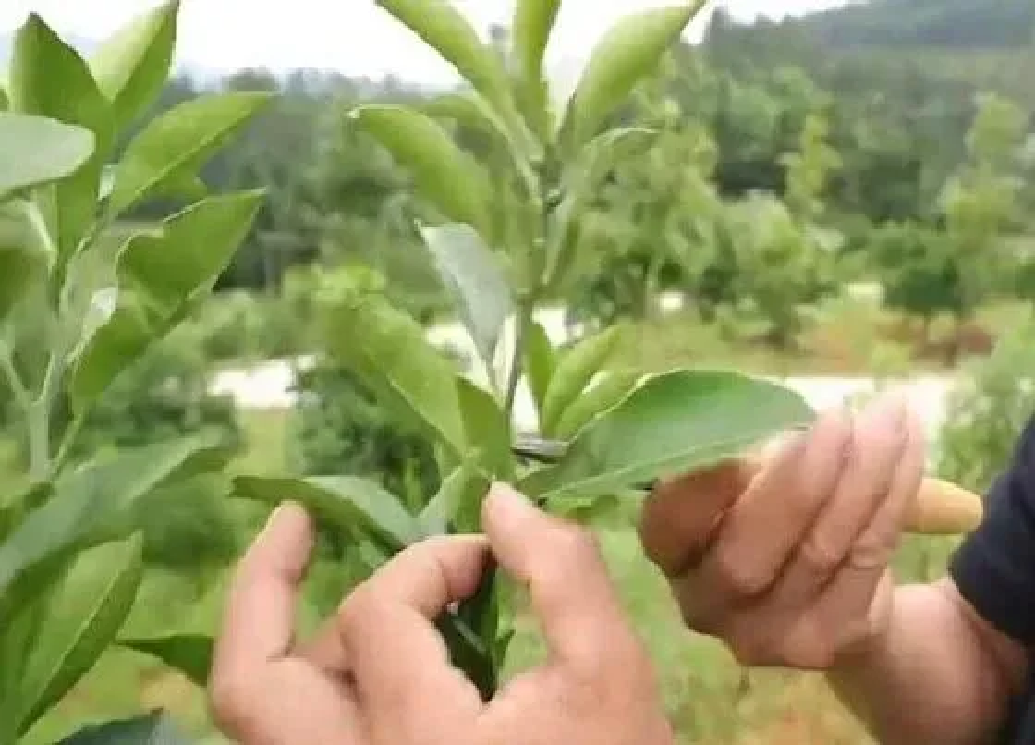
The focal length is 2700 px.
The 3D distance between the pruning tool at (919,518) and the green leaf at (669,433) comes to 173 mm.
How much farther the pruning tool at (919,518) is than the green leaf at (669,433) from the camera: 138 mm.
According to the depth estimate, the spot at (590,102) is 857 mm from the camera.
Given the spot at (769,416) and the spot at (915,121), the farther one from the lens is the spot at (915,121).
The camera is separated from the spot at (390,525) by 855 mm.
